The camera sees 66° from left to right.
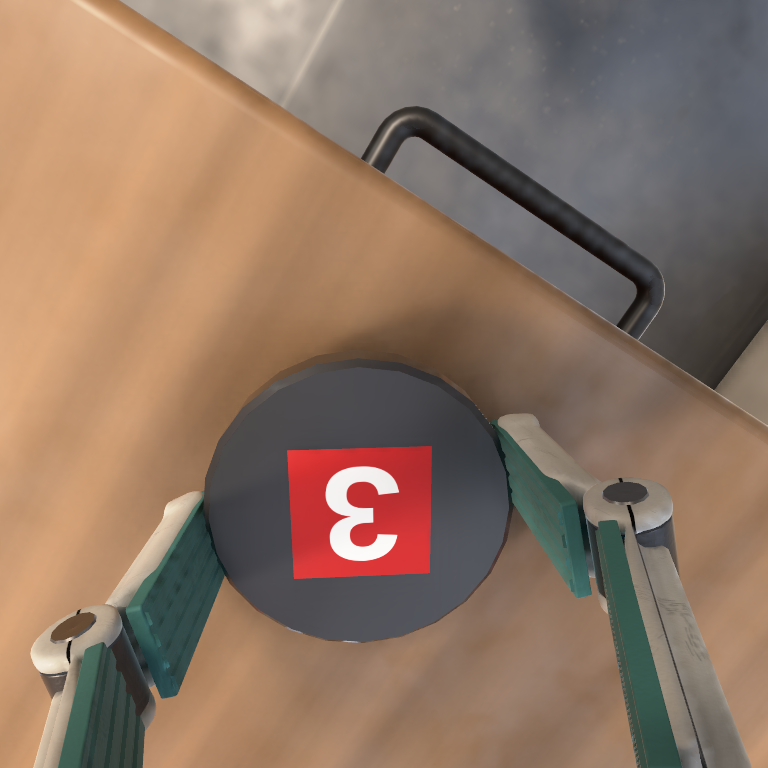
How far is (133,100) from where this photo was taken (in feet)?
0.54

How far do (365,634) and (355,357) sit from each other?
8.5 centimetres

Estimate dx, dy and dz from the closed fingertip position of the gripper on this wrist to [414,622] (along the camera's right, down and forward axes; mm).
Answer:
(16, 36, 11)

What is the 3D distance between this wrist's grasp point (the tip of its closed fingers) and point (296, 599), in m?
0.03

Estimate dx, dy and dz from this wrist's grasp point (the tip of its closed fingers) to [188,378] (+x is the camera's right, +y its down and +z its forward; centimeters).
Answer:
(-5.5, -3.8, 1.9)

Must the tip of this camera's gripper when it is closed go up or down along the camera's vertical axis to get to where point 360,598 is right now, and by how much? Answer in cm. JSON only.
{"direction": "down", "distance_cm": 2.7}

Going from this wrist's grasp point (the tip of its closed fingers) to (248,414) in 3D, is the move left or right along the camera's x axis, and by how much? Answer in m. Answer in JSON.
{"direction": "left", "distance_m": 0.030}

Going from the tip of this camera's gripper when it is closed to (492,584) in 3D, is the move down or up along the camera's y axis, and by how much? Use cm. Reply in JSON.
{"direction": "down", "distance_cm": 3.6}

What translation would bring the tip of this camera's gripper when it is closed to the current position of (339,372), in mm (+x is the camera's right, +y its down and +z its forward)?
(-5, -40, -10)

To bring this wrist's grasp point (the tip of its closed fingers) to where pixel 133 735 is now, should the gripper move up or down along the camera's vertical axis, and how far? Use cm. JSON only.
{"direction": "down", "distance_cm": 3.2}

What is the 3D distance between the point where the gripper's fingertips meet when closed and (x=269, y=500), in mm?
26

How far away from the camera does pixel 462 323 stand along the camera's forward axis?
7.40 inches

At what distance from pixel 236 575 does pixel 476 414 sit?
8.4 centimetres

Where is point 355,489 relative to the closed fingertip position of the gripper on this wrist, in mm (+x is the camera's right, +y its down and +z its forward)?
(-1, -7, -1)

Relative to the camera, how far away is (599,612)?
0.719 ft

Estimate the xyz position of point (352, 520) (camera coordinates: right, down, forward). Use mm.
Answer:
(-9, 39, 169)

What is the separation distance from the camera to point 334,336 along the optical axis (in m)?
0.19

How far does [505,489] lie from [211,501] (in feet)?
0.27

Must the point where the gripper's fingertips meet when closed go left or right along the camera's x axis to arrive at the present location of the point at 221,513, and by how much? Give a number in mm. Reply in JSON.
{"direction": "left", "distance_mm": 39}

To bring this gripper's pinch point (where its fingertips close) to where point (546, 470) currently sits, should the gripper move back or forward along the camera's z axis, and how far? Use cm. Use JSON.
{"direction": "back", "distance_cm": 3.0}
